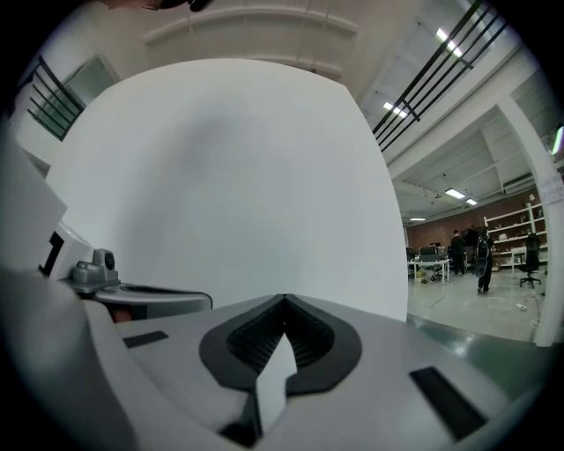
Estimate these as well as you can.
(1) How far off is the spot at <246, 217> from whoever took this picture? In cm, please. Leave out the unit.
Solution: 30.4
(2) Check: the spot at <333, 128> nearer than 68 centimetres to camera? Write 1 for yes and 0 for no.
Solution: 1
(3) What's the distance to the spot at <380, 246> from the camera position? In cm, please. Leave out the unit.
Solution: 32.9
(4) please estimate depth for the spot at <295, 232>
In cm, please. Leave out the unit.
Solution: 30.9
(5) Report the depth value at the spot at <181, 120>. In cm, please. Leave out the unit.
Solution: 33.7
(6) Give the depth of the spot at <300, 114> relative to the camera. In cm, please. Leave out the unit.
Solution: 38.4
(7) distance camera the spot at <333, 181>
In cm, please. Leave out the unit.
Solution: 34.4
